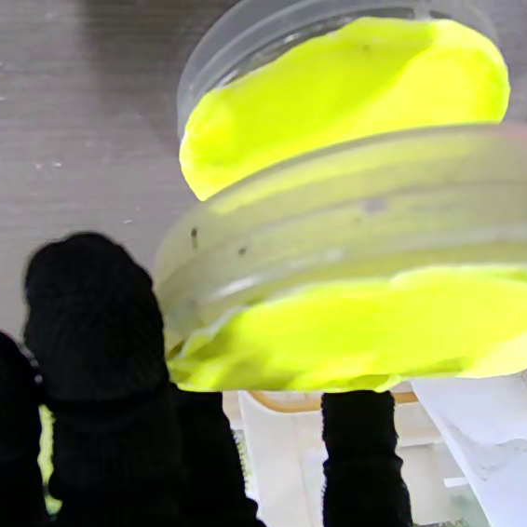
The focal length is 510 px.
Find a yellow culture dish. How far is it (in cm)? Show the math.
Position in the image: (390, 75)
Edge pixels: (182, 135), (498, 50)
Apparent span = √((498 − 182)² + (135 − 50)²) = 327 px
Physical span ≈ 7.2 cm
Distance from the camera = focal length × physical span ÷ apparent span = 510 × 7.2 ÷ 327 = 11.2 cm
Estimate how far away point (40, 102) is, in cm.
13.9
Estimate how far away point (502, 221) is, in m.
0.074
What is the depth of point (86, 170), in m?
0.173
